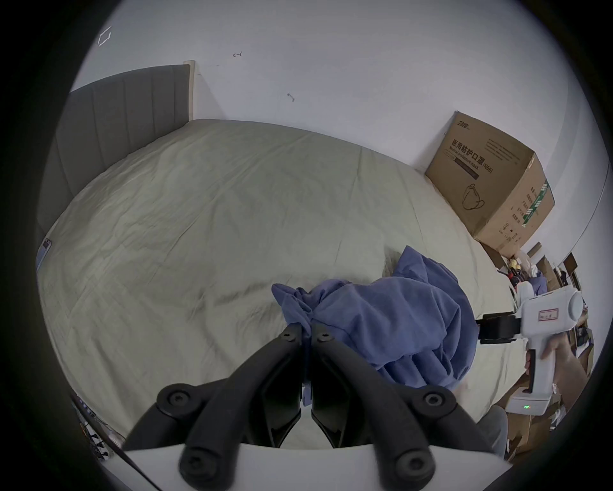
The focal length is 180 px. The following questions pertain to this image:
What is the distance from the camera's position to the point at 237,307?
0.210 meters

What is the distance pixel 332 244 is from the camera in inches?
12.64

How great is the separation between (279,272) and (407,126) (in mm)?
1071

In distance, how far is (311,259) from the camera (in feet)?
0.948

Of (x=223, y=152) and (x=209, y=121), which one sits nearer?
(x=223, y=152)

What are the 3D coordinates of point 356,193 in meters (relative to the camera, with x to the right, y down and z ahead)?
(0.135, -0.145, 0.472)

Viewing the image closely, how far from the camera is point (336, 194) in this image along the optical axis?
1.436 ft

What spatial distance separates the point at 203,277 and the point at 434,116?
1260 mm

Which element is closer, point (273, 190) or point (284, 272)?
point (284, 272)

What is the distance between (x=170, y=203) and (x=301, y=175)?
13.00 inches

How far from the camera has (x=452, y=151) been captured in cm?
70.8

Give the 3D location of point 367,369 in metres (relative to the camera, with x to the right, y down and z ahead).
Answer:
(0.025, 0.051, 0.061)

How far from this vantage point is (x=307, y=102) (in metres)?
0.746

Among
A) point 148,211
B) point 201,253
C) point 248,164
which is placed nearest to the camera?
point 201,253

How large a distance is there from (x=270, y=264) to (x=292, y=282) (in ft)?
0.145

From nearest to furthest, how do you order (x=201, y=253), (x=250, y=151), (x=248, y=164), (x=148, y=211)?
1. (x=201, y=253)
2. (x=148, y=211)
3. (x=248, y=164)
4. (x=250, y=151)

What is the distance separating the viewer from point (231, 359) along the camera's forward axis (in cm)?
16.8

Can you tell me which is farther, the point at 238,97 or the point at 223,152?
the point at 238,97

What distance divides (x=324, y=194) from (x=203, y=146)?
458 mm

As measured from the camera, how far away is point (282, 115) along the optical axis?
2.620 feet

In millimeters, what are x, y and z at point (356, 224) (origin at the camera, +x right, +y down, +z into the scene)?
(107, -45, 377)

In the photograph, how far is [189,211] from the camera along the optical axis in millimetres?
293

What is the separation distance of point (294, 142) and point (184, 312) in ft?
2.240
